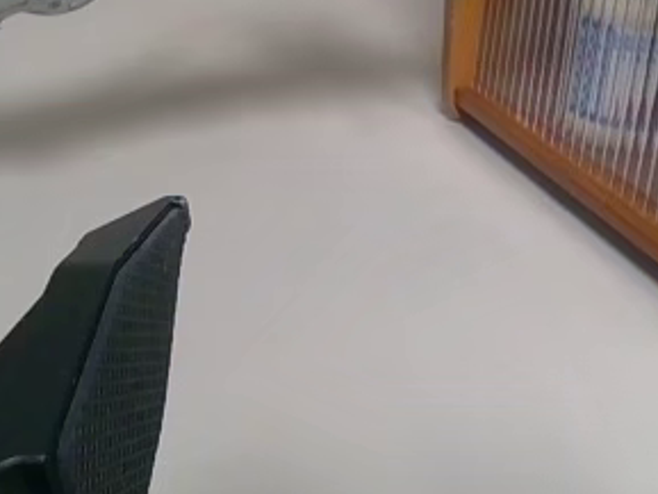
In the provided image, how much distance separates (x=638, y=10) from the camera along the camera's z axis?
0.315m

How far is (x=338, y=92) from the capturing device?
0.492 metres

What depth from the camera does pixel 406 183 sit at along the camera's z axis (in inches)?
16.45

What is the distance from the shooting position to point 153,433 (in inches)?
3.70

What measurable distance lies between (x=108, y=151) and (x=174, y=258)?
36.4 centimetres

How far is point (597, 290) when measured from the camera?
0.337 metres

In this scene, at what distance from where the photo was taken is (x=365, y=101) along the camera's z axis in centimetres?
48.4

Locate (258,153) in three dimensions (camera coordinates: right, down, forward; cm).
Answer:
(-3.4, -4.7, 44.7)

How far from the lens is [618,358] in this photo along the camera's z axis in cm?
30.5

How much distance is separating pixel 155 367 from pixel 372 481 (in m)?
0.190

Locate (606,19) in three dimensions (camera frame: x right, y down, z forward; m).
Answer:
(0.105, -0.086, 0.332)

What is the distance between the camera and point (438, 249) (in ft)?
1.223

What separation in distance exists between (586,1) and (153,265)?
0.287 metres

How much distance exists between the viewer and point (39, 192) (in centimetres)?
42.4

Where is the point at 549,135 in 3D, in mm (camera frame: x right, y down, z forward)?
(97, -49, 391)
